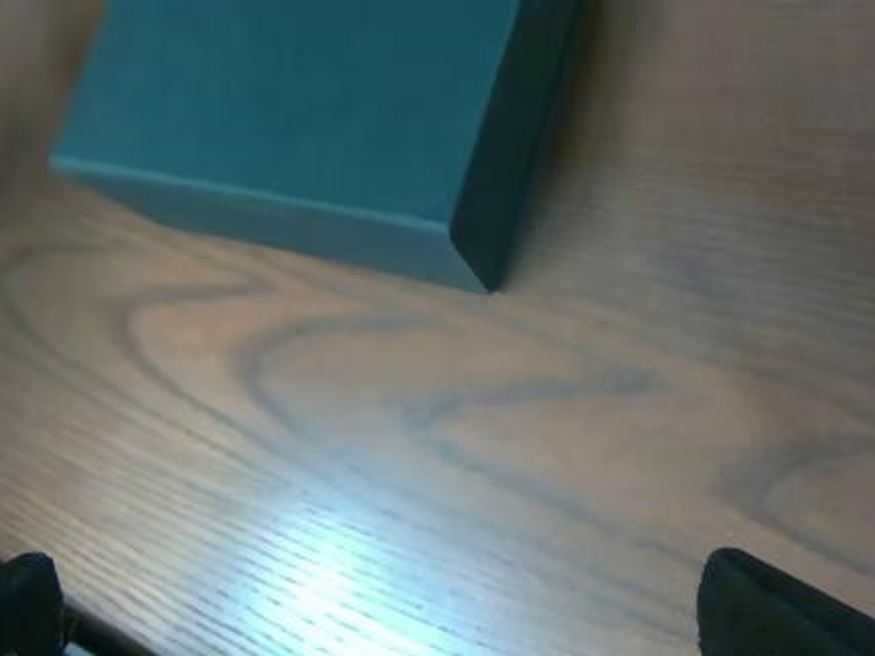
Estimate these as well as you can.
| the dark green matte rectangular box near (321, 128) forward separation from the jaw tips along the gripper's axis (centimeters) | 19 |
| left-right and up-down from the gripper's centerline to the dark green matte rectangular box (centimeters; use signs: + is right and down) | [-2, -5] |
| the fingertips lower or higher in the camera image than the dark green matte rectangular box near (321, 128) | lower |
